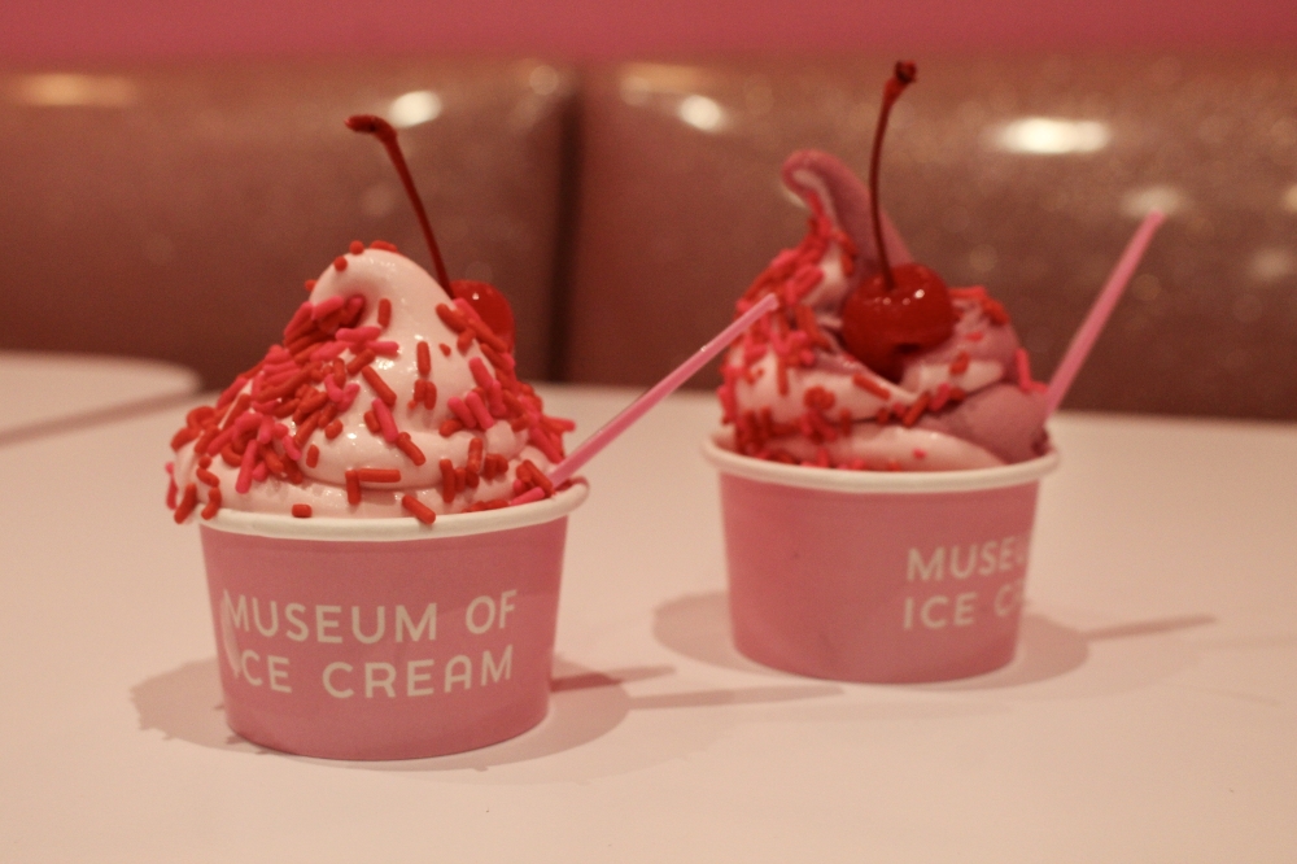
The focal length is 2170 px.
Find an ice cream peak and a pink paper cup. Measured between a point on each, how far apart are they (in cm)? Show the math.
Ice cream peak: pixel (368, 410), depth ≈ 50.1 cm
Pink paper cup: pixel (385, 627), depth ≈ 49.6 cm
Gap across the image ≈ 5.0 cm
Depth gap = 50.1 − 49.6 = 0.5 cm
Straight-line distance = √(gap across the image² + depth gap²) = √(5.0² + 0.5²) = 5.0 cm
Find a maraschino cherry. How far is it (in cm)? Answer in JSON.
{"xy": [899, 288], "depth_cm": 56.5}
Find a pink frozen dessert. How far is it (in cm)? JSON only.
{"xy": [874, 348], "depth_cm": 56.5}
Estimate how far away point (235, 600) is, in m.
0.507
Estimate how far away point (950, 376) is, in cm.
56.0
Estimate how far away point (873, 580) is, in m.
0.560
